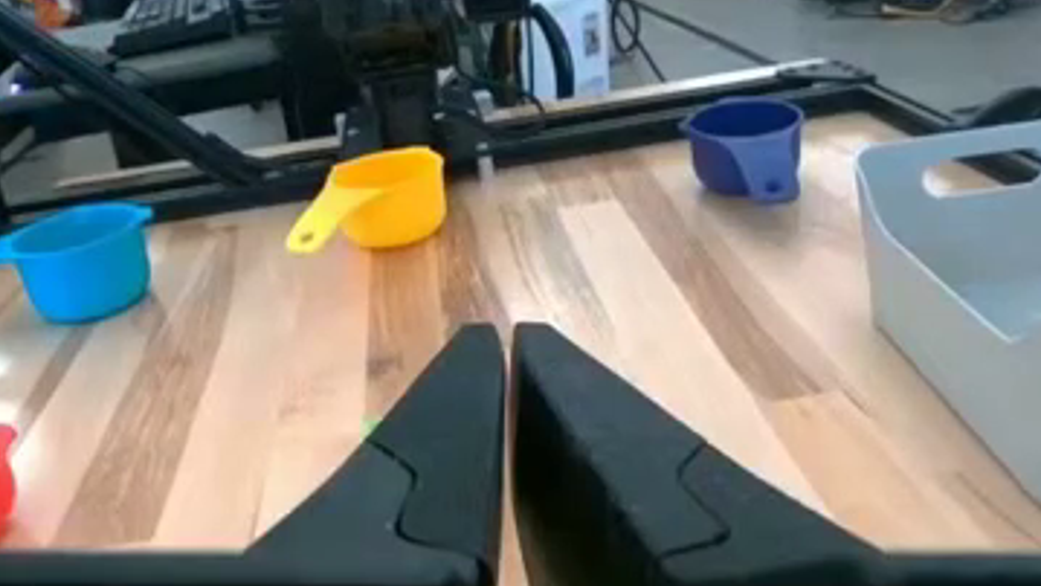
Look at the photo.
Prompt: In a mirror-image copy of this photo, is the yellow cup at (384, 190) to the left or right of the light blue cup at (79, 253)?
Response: left

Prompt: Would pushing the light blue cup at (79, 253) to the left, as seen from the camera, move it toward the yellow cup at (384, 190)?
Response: no

